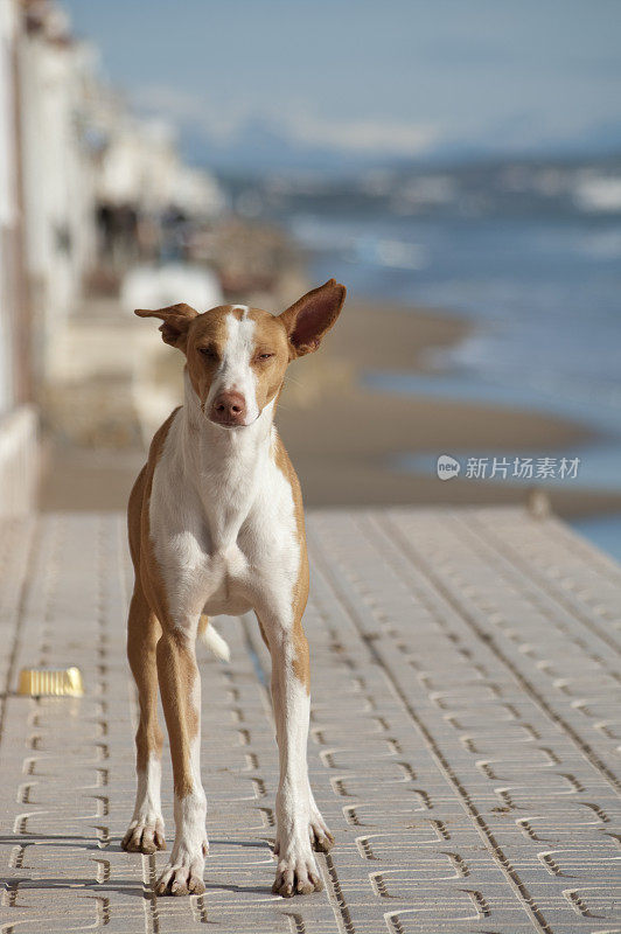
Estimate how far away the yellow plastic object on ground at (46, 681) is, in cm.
1158.6
